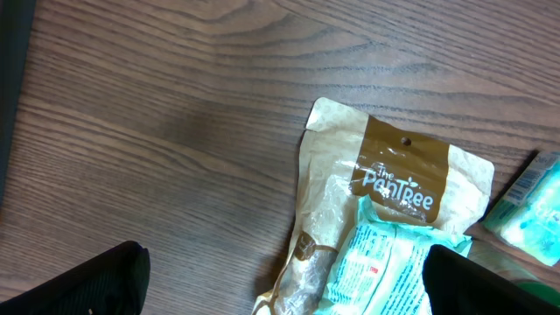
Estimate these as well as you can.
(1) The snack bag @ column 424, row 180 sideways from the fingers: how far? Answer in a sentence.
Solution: Lining my fingers up with the snack bag @ column 424, row 180 takes a sideways move of 10.7 cm right.
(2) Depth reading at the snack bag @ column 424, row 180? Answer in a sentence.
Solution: Looking through the camera, the snack bag @ column 424, row 180 is about 20.9 cm away.
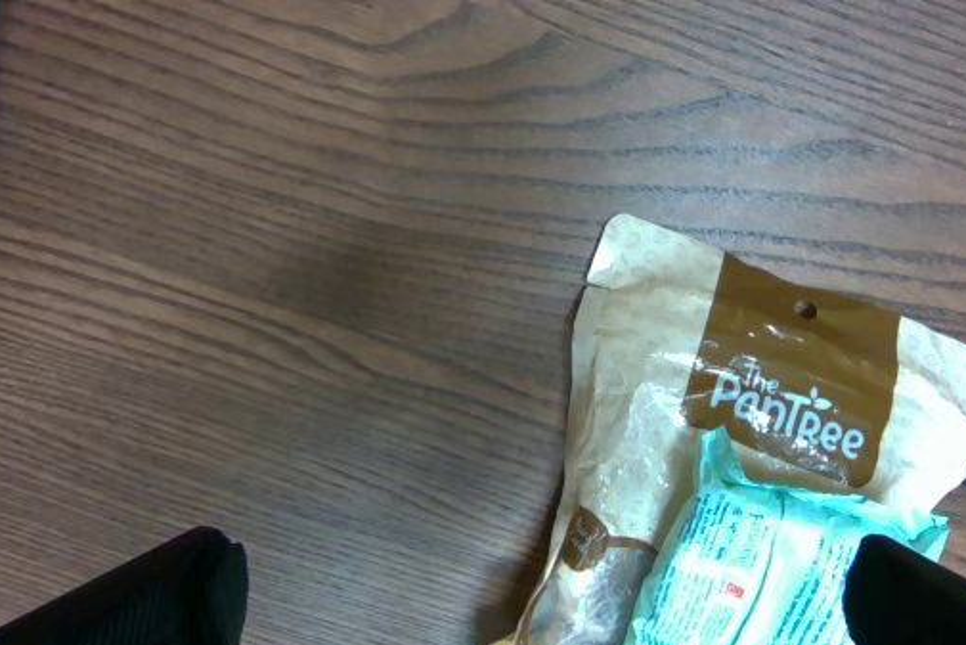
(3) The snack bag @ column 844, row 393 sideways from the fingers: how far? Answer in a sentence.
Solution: Lining my fingers up with the snack bag @ column 844, row 393 takes a sideways move of 10.6 cm right.
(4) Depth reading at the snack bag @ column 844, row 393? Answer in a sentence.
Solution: Looking through the camera, the snack bag @ column 844, row 393 is about 20.9 cm away.
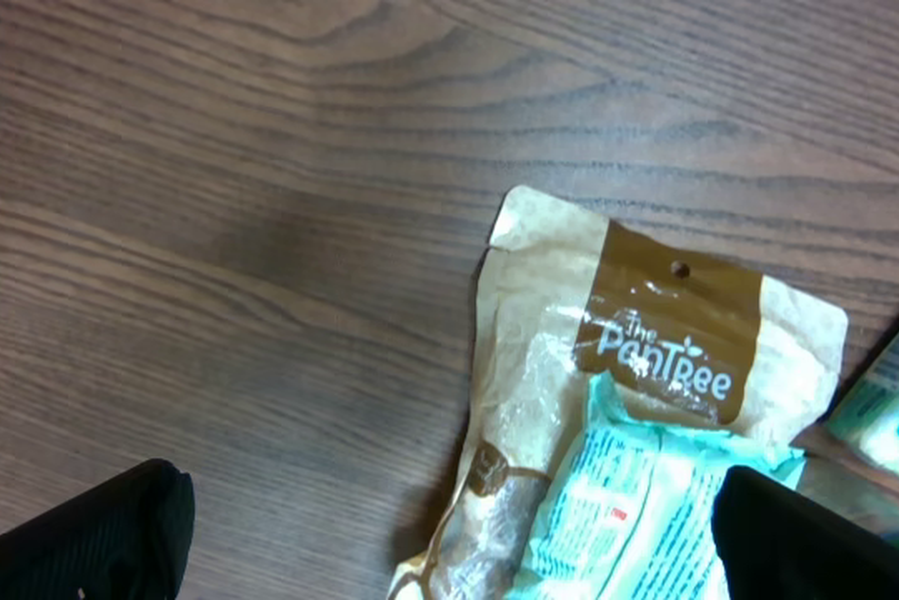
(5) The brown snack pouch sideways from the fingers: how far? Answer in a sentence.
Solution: Lining my fingers up with the brown snack pouch takes a sideways move of 10.7 cm right.
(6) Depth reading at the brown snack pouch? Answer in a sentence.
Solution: Looking through the camera, the brown snack pouch is about 20.9 cm away.
